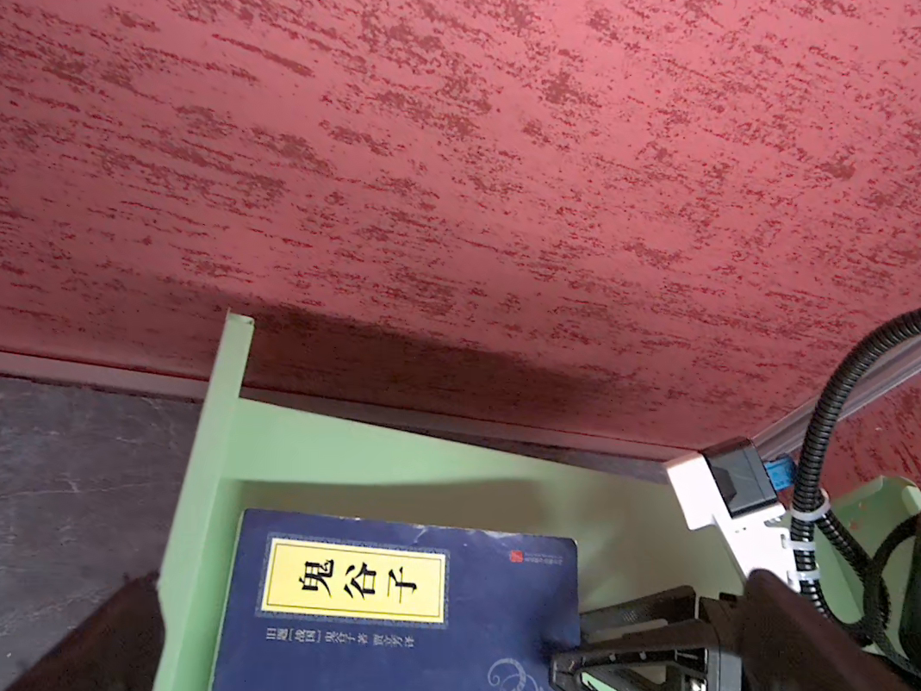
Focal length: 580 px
remaining stroke from the gripper tips to the yellow title label at <354, 580>: 13.4 centimetres
side shift to align with the yellow title label at <354, 580>: 4.8 centimetres to the left
